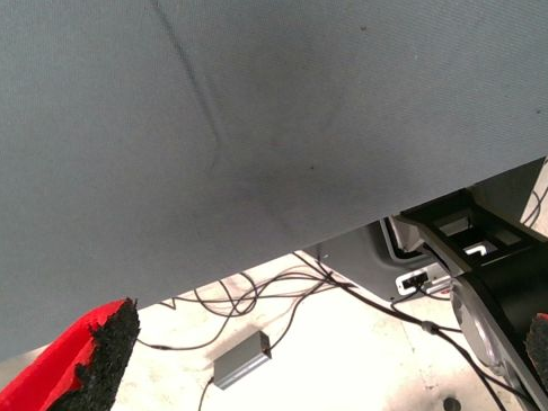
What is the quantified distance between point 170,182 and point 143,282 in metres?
0.06

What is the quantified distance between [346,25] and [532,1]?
0.259 feet

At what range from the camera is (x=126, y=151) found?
0.618 ft

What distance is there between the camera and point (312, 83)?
0.18 m

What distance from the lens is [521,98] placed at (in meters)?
0.20

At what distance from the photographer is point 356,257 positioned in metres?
0.95

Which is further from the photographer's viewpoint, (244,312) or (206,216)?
(244,312)

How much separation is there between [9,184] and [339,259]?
0.81 m

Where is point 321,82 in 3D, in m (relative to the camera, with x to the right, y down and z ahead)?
(0.020, -0.051, 0.183)

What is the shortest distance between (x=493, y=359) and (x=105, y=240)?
0.45 m

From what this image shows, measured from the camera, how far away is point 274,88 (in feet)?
0.60

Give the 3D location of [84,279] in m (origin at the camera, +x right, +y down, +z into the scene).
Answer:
(-0.093, 0.036, 0.217)

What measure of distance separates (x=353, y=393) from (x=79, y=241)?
1666 millimetres

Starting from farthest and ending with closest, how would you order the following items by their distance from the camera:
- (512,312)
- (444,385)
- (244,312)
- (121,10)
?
(444,385) → (244,312) → (512,312) → (121,10)

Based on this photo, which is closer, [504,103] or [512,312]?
[504,103]

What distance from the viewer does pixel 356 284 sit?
98.6 centimetres

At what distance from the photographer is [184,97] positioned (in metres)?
0.18

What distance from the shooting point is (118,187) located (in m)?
0.20

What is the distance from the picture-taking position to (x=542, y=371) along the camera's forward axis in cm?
8.8

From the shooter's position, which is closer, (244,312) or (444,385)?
(244,312)

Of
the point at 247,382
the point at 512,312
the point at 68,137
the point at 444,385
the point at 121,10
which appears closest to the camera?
the point at 121,10

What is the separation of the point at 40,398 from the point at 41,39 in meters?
0.14

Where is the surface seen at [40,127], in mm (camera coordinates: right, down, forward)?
(-94, -31, 180)
